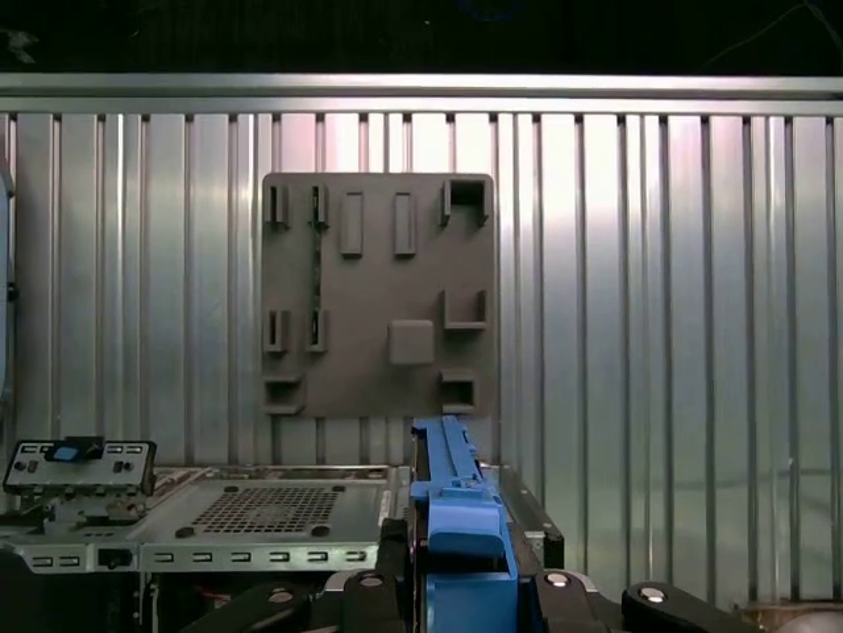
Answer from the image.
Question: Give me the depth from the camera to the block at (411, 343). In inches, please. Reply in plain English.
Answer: In camera coordinates, the block at (411, 343) has a depth of 12.9 inches.

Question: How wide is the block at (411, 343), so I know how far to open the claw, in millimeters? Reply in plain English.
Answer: The width of the block at (411, 343) is 28 millimeters.

